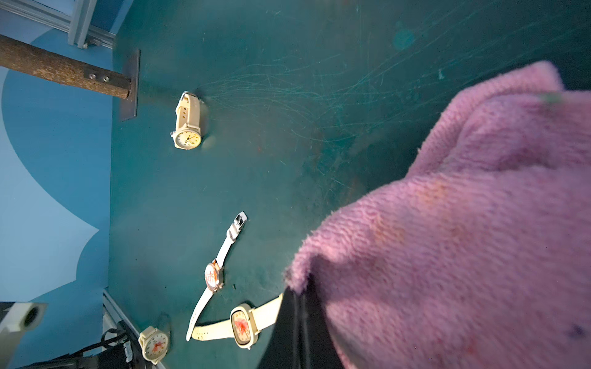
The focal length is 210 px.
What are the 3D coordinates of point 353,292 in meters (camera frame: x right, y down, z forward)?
(0.024, 0.045, 0.085)

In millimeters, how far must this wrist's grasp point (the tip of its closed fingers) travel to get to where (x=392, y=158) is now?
93

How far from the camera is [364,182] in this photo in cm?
14.2

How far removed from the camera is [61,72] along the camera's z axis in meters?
0.41

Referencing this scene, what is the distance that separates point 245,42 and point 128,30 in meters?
0.57

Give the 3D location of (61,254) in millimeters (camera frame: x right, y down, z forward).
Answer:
(-625, 203, 553)

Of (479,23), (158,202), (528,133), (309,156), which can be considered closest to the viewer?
(528,133)

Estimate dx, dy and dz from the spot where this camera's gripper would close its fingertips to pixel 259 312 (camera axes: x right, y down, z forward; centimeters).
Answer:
(-3.5, 7.2, 10.0)

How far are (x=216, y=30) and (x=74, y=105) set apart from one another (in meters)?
0.60

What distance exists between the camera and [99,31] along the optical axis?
63.7 centimetres

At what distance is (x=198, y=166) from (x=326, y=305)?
0.26 metres

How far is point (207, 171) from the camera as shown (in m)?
0.27

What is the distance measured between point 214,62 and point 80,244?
26.04 inches

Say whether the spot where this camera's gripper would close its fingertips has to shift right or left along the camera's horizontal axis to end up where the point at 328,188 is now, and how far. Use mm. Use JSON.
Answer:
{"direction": "right", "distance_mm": 25}

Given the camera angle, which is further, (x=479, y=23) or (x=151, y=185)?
(x=151, y=185)

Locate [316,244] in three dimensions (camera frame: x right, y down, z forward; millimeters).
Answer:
(9, 27, 84)

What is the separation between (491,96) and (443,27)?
0.05 m

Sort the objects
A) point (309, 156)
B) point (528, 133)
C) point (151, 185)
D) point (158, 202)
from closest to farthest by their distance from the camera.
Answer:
point (528, 133) → point (309, 156) → point (158, 202) → point (151, 185)

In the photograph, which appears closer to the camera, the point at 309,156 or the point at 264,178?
the point at 309,156

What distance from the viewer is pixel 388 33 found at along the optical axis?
13.7 cm

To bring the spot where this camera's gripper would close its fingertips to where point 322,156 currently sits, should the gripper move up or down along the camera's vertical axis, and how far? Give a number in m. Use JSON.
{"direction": "up", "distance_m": 0.063}

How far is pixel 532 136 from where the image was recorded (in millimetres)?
81

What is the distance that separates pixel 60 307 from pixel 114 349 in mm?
321

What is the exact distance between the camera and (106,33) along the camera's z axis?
65.1 centimetres

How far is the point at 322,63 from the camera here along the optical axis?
0.551 ft

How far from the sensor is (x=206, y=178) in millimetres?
272

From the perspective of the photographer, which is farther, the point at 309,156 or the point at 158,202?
the point at 158,202
